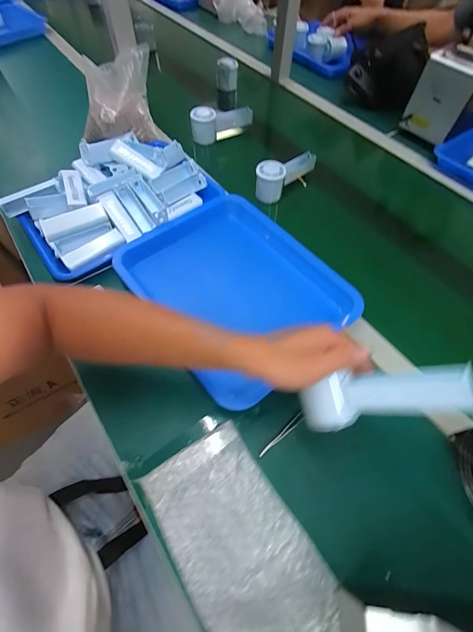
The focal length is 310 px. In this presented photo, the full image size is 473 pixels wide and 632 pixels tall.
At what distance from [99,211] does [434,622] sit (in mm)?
631

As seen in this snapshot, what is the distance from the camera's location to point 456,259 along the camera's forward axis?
2.526 feet

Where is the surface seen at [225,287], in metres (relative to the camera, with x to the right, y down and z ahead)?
(-0.021, -0.053, 0.570)

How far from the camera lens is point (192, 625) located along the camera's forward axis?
421 mm

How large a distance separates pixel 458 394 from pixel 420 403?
2.9 cm

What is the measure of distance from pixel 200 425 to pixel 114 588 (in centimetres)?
26.6

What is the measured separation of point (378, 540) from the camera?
36.3 centimetres

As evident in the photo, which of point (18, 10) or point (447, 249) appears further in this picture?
point (18, 10)

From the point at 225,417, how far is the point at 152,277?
27.3 cm

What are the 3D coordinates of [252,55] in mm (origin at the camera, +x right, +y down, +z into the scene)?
(59, -969, 1141)

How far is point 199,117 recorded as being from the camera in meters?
0.68

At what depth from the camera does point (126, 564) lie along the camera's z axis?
1.435 feet

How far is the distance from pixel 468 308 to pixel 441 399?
2.178 ft

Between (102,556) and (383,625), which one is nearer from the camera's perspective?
(383,625)

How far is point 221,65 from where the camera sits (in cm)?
82.0

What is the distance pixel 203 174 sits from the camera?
59.5 cm

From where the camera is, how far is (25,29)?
1.07 m

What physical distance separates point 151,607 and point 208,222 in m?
0.59

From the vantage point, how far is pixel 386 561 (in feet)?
1.14

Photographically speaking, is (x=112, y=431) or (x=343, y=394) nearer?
(x=343, y=394)

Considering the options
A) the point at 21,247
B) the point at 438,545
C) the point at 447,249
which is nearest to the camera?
the point at 438,545

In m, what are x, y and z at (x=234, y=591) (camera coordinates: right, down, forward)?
(-0.002, 0.270, 0.300)

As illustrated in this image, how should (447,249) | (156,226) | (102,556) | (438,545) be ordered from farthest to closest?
(447,249) > (156,226) > (102,556) > (438,545)
